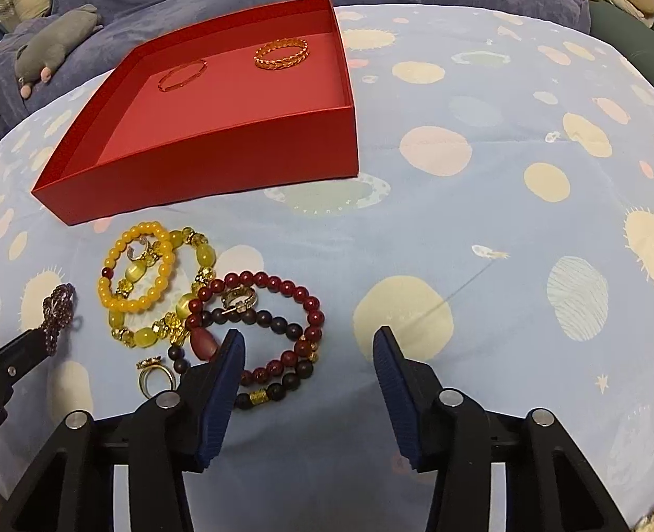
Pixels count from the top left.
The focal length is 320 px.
How far back from the lens is the spot at pixel (392, 434)? Reply in plain English. It's roughly 12.2 cm from the lens.
How far back from the lens is the spot at pixel (54, 93)? Reply in plain English. It's roughly 67.2 cm from the lens.
How far back from the lens is the spot at pixel (473, 22)? Reply in plain English. It's roughly 30.1 cm from the lens.
How far back from the lens is the spot at pixel (456, 255)? Reply in plain English. It's roughly 15.7 cm from the lens.
